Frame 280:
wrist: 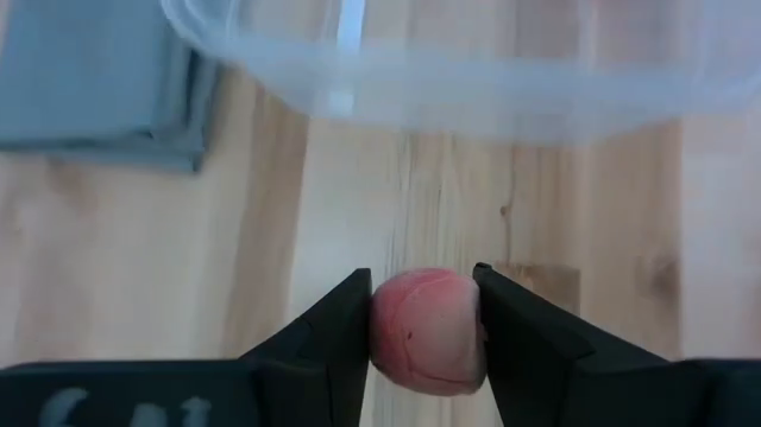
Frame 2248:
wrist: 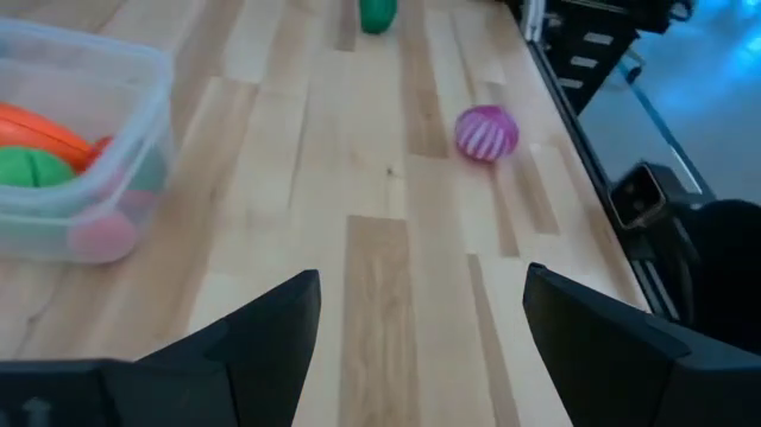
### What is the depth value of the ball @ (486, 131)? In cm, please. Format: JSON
{"result_cm": 32.8}

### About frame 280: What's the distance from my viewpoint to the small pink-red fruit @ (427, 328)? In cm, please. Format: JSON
{"result_cm": 8.5}

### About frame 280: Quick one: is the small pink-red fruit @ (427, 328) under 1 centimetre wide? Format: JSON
{"result": false}

